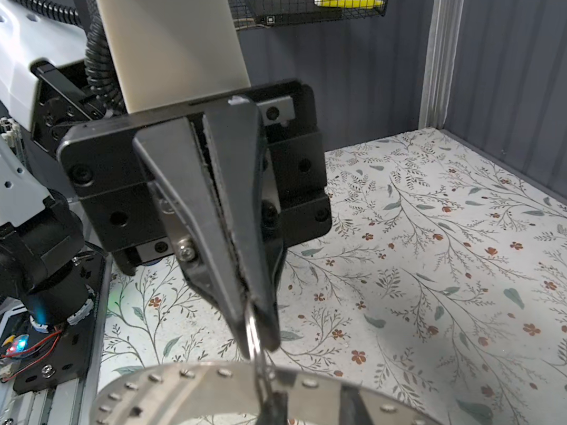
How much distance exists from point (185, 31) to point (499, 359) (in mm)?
406

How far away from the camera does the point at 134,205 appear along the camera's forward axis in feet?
0.488

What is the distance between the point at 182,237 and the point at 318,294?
342 mm

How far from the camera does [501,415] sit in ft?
1.044

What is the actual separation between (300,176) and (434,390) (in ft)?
0.960

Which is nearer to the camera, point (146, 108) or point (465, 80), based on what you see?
point (146, 108)

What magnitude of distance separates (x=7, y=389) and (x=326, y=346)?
34.3 centimetres

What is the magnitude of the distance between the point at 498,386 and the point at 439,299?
11.2cm

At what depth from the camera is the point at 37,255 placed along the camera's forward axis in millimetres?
390

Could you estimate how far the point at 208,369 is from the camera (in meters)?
0.094

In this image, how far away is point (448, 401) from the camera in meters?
0.335

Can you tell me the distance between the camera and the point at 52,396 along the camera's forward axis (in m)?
0.410

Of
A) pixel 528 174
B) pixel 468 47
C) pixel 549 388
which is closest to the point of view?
pixel 549 388

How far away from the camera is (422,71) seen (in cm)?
80.2

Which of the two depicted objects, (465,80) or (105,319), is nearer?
(105,319)

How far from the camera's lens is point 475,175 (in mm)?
642

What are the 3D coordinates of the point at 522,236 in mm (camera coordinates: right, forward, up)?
(358, 499, -33)

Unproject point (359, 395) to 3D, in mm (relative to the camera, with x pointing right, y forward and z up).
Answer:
(19, 85, -42)

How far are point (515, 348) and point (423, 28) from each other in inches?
25.54

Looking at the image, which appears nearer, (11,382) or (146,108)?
(146,108)

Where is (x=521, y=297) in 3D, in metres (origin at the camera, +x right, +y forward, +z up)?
(0.297, 0.416, -0.099)

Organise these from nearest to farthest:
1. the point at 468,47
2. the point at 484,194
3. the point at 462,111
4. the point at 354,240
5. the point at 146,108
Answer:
the point at 146,108 < the point at 354,240 < the point at 484,194 < the point at 468,47 < the point at 462,111

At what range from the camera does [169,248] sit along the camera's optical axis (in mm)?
168
